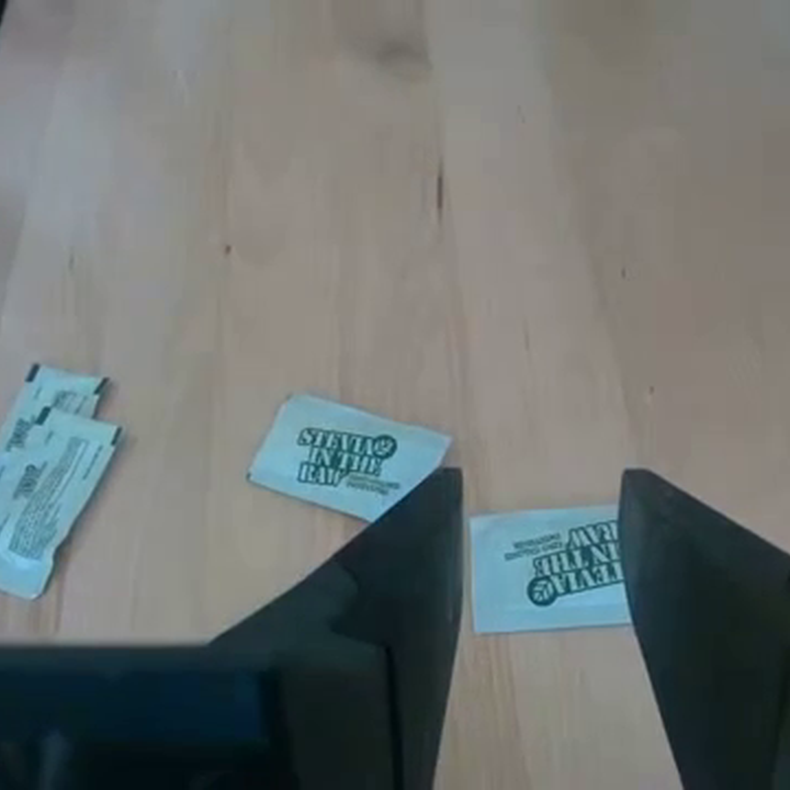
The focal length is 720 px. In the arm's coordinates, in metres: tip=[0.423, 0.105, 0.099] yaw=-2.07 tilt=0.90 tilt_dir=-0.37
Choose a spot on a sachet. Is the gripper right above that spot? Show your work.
Sachet: pixel (551, 565)
Going straight down, the gripper lands at: (575, 649)
Gap right in the picture ≈ -0.005 m
Gap up in the picture ≈ 0.024 m
Picture right, in the arm's axes = (cos(yaw), sin(yaw)) = (cos(-2.07), sin(-2.07)) = (-0.479, -0.878)
Picture up, in the arm's axes = (-sin(yaw), cos(yaw)) = (0.878, -0.479)
Move = gap right * picture right + gap up * picture up = -0.005 * (-0.479, -0.878) + 0.024 * (0.878, -0.479) = (0.023, -0.007) m
Goal = tip + move = (0.423, 0.105) + (0.023, -0.007) = (0.446, 0.098) m
Length of the move = sqrt(0.023^2 + (-0.007)^2) = 0.024 m
Lined up (within 0.02 m)? 0.024 >= 0.02, so no
